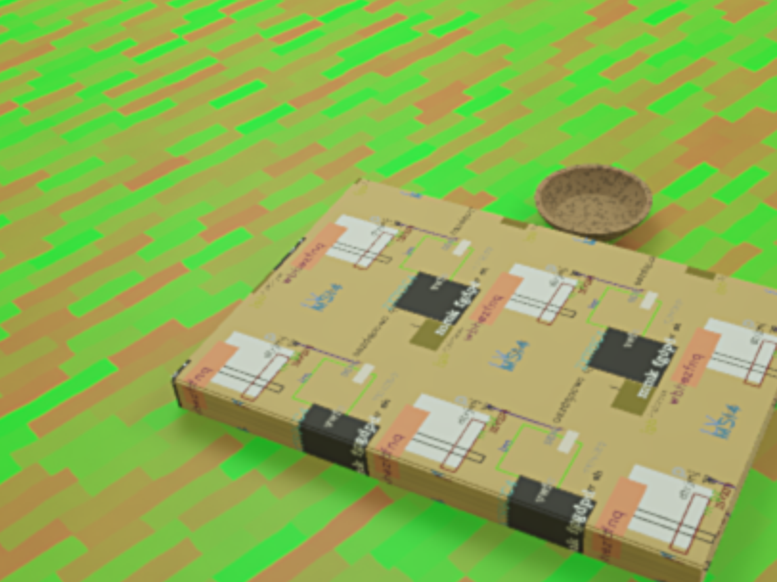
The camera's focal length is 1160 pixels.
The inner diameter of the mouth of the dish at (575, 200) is 5 centimeters.
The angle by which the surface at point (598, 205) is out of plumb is 90 degrees.
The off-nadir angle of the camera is 50 degrees.
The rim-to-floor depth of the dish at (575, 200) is 1 centimeter.
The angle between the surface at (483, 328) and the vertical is 90 degrees.
